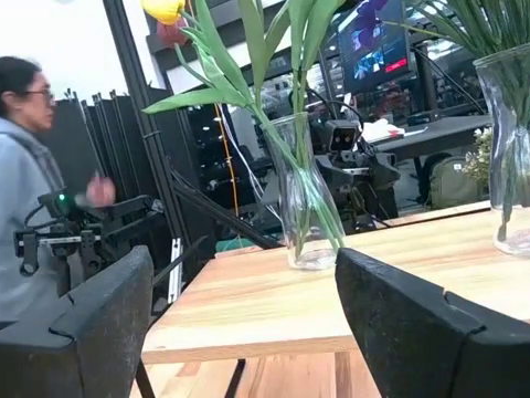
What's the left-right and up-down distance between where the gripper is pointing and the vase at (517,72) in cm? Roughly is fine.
right 18; up 5
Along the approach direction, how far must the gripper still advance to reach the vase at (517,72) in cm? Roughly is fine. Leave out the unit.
15
